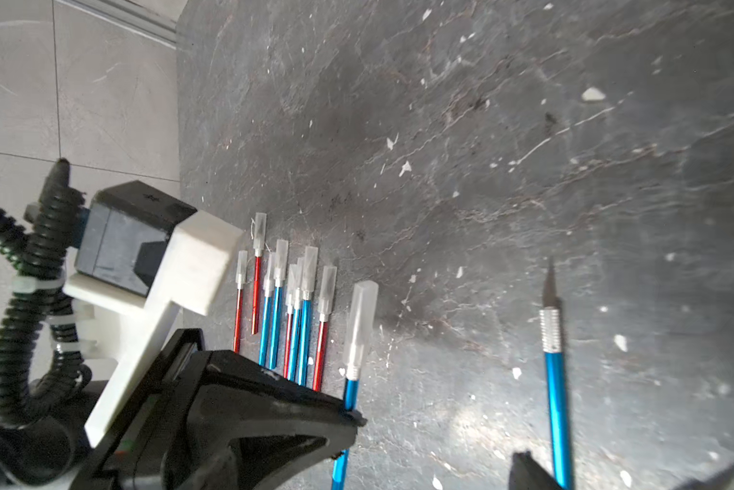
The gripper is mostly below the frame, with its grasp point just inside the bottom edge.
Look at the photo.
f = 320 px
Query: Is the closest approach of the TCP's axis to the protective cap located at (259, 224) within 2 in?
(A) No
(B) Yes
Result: A
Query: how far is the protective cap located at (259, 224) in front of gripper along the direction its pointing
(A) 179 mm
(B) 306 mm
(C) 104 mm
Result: B
